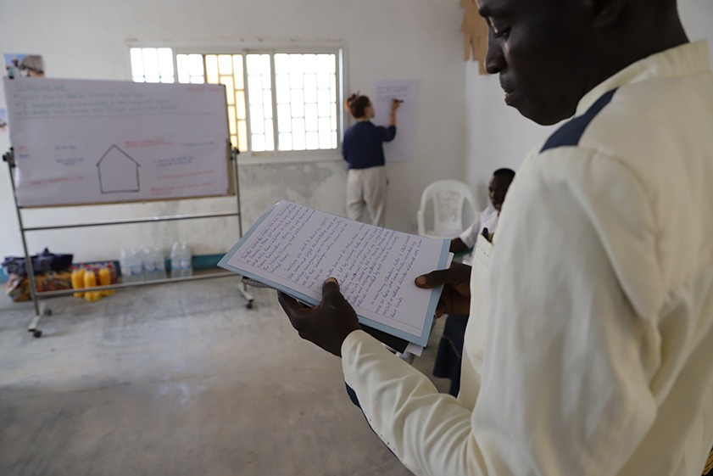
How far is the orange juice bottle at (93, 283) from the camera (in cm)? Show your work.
Opposite edges: (86, 270), (94, 301)
Real size ≈ 24.7 cm
Apparent size = √((94 − 86)² + (301 − 270)²) = 32 px
Focal length ≈ 480 px
Depth = focal length × real size / apparent size = 480 × 24.7 / 32 = 370.5 cm
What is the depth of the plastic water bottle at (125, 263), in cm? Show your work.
Opposite edges: (125, 249), (125, 282)
Real size ≈ 27.8 cm
Apparent size = 282 − 249 = 33 px
Depth = focal length × real size / apparent size = 480 × 27.8 / 33 = 404.4 cm
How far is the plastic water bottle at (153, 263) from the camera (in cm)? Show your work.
Opposite edges: (154, 246), (154, 279)
Real size ≈ 28.8 cm
Apparent size = 279 − 246 = 33 px
Depth = focal length × real size / apparent size = 480 × 28.8 / 33 = 418.9 cm
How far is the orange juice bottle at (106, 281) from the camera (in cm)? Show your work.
Opposite edges: (103, 266), (107, 296)
Real size ≈ 23.7 cm
Apparent size = √((107 − 103)² + (296 − 266)²) = 30 px
Depth = focal length × real size / apparent size = 480 × 23.7 / 30 = 379.2 cm
